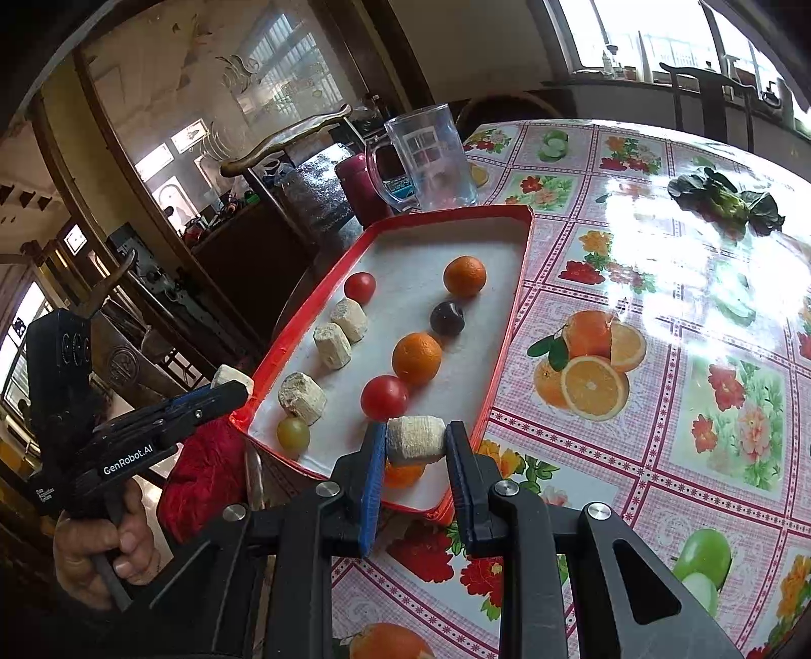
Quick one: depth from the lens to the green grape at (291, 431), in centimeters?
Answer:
Maybe 20.9 centimeters.
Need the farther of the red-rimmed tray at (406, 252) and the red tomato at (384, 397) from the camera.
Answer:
The red-rimmed tray.
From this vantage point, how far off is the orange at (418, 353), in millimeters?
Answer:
The orange at (418, 353) sits about 205 millimeters away.
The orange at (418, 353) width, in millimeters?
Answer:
My estimate is 35 millimeters.
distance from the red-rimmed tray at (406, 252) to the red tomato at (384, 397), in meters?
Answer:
About 0.211 meters, straight-line.
